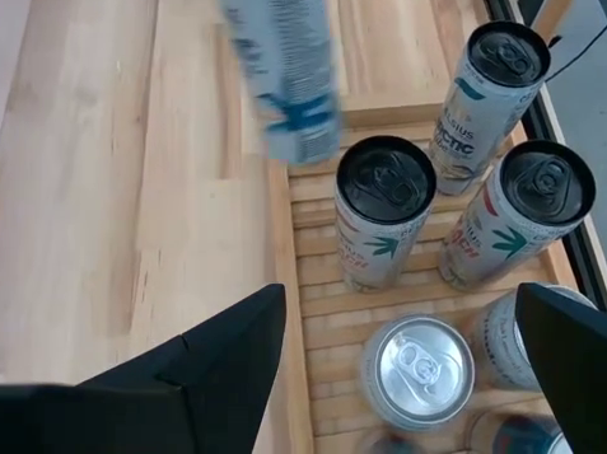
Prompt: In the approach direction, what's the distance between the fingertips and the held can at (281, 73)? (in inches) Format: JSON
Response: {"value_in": 5.6}

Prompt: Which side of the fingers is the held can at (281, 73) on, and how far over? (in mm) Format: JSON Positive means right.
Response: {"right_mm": -57}

